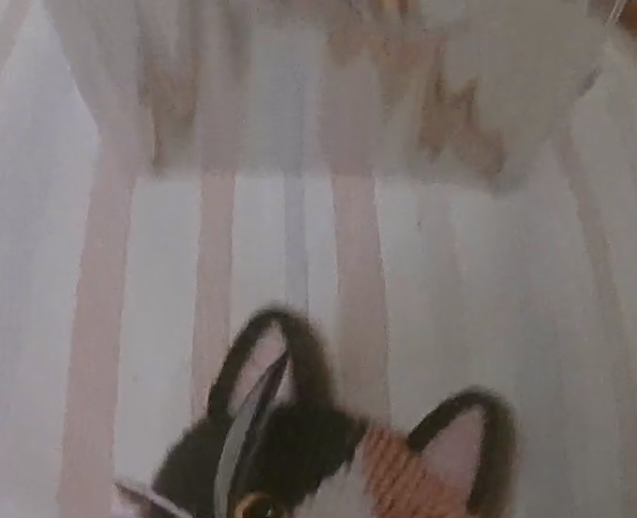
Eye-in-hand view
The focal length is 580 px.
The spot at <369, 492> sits 155 millimeters from the camera.
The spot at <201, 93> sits 163 millimeters from the camera.
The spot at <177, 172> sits 198 millimeters from the camera.
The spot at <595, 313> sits 195 millimeters from the camera.
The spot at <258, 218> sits 193 millimeters from the camera.
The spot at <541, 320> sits 190 millimeters from the camera.
